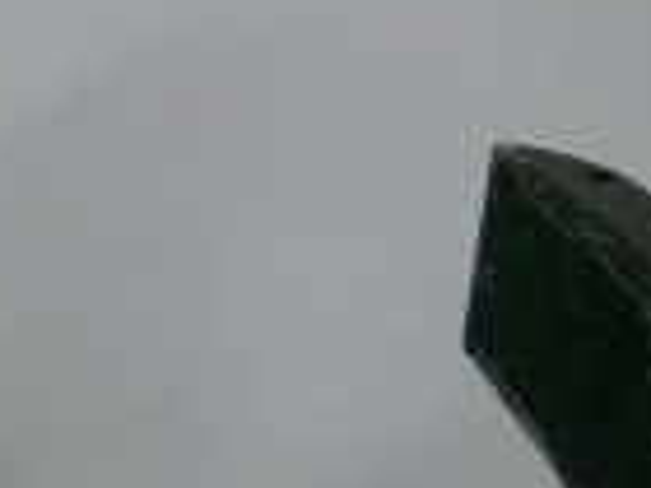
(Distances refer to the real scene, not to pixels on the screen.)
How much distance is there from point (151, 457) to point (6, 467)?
0.026m

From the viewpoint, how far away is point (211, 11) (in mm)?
218

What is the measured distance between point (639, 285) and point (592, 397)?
0.037 ft

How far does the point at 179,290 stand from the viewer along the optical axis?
0.195m

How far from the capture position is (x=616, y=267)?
0.092 metres

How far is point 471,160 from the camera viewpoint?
226 mm

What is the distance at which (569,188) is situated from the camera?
0.102 meters

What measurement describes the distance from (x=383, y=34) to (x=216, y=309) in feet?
0.249

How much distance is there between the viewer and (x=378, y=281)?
20.9 centimetres

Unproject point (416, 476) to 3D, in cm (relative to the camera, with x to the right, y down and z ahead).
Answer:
(1.6, 4.4, 19.8)

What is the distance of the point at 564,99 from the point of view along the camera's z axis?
23.9 centimetres

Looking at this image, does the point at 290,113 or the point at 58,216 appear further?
the point at 290,113

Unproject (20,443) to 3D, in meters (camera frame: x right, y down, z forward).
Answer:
(-0.054, 0.036, 0.175)

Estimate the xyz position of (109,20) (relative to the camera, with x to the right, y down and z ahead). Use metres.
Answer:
(-0.046, -0.048, 0.210)

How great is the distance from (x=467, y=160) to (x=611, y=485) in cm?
14.0

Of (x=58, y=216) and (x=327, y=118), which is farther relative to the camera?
(x=327, y=118)

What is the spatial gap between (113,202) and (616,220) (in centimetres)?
12.1

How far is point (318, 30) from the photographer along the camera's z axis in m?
0.225

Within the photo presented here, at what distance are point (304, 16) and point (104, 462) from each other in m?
0.107

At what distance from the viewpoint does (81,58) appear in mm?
205
